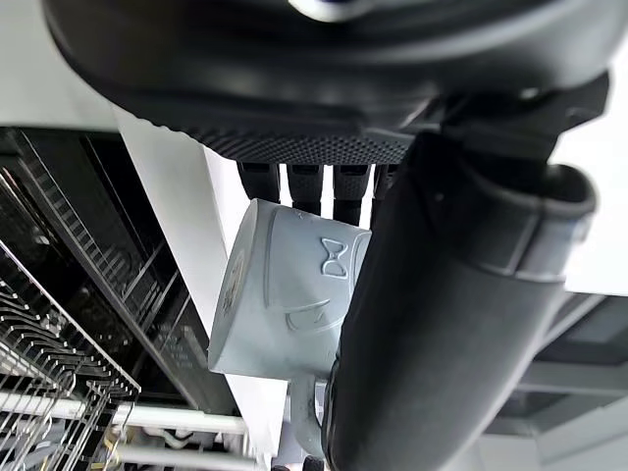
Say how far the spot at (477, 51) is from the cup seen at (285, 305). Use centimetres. 8.2 centimetres
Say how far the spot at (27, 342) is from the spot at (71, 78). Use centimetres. 43.6 centimetres
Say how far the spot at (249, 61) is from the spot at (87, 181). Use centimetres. 24.1 centimetres
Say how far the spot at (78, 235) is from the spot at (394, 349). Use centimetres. 30.5 centimetres
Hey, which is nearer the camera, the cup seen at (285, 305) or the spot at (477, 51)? the spot at (477, 51)
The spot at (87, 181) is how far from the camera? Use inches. 8.5 inches
